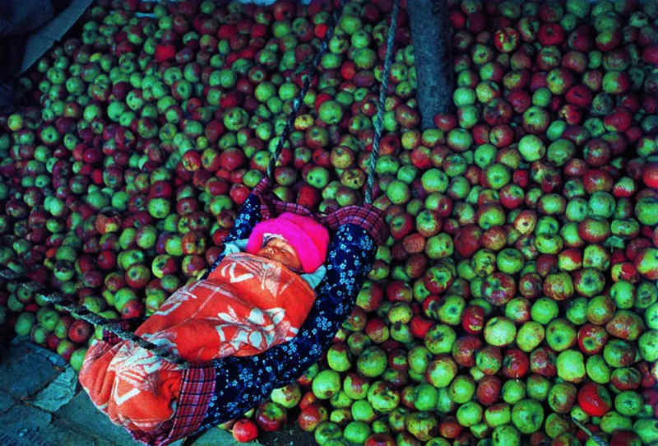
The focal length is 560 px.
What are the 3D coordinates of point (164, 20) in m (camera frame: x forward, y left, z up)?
(5.43, 1.60, 1.96)

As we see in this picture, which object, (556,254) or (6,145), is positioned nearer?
(556,254)

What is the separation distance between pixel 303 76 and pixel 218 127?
0.81 metres

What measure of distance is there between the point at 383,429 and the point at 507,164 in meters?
1.80

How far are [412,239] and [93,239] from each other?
2.53 meters

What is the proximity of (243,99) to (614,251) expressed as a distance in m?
3.04

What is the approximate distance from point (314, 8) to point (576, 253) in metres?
3.04

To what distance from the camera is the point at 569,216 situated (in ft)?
10.9

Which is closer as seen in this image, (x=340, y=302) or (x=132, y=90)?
(x=340, y=302)

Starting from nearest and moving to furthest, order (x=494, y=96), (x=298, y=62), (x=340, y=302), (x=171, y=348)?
(x=171, y=348) → (x=340, y=302) → (x=494, y=96) → (x=298, y=62)

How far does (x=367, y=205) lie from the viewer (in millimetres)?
3131

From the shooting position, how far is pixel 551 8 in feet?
13.2

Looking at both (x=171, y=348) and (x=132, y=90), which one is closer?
(x=171, y=348)

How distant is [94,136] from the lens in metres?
5.12

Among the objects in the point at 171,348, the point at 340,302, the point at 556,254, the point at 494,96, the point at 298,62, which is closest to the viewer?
the point at 171,348

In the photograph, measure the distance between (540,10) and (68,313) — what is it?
4.21m

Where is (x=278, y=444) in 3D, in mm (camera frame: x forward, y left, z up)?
(3344, 302, -1323)

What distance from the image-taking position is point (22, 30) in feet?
18.8

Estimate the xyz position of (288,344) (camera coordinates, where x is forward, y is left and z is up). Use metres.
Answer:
(2.50, 0.18, -0.54)

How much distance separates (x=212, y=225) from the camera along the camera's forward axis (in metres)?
4.18

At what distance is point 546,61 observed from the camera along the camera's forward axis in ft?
12.8

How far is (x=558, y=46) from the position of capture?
398cm

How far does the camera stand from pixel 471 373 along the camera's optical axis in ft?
10.3
